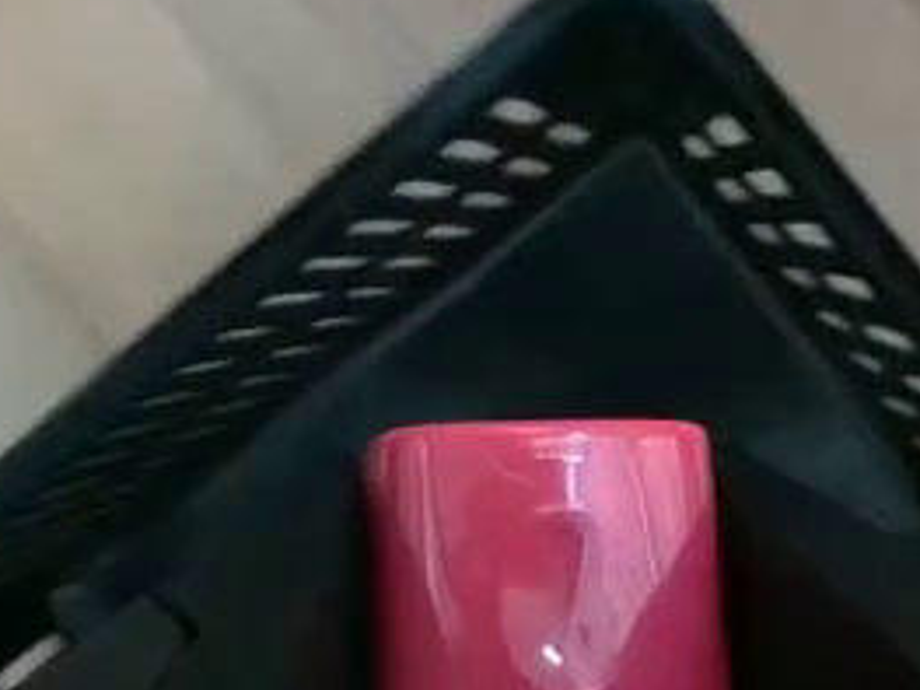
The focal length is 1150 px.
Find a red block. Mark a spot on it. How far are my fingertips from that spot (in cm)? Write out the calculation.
Where the fingertips would meet: pixel (555, 512), depth ≈ 10.9 cm
Red block: pixel (543, 565), depth ≈ 8.6 cm
Ahead = object depth − fingertip depth = 8.6 − 10.9 = -2.3 cm
Right of the fingertips ≈ -0.3 cm
Down from the fingertips ≈ 0.0 cm
Distance = √(ahead² + right² + down²) = √((-2.3)² + (-0.3)² + 0.0²) = 2.3 cm
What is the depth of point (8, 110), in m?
0.189
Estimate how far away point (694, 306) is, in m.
0.166
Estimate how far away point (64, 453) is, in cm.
13.8
